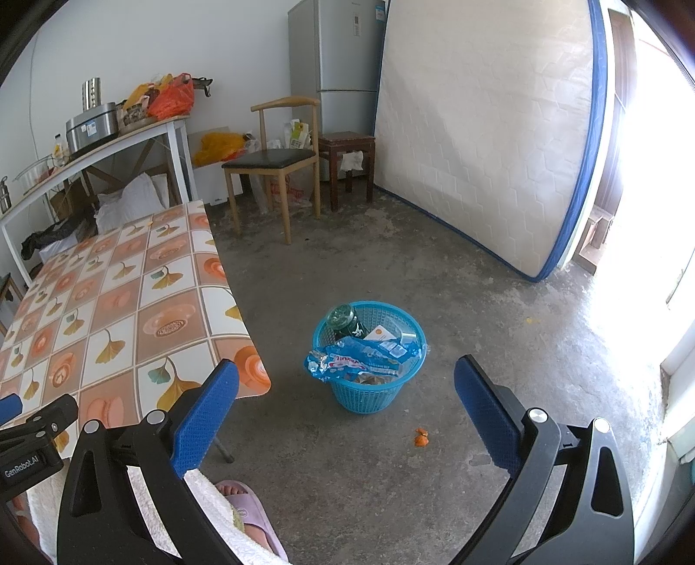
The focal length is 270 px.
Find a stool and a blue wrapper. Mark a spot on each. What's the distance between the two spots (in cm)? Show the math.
Stool: at (343, 142), depth ≈ 130.9 cm
Blue wrapper: at (353, 360), depth ≈ 52.9 cm
Offset in the image plane ≈ 93.7 cm
Depth offset = 130.9 − 52.9 = 78.0 cm
Distance = √(offset in the image plane² + depth offset²) = √(93.7² + 78.0²) = 121.9 cm
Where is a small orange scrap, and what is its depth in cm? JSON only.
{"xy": [421, 440], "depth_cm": 56.6}
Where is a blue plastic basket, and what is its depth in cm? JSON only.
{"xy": [360, 399], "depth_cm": 55.2}
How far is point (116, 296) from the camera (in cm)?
29.6
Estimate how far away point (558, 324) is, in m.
0.84
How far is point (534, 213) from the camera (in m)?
0.93
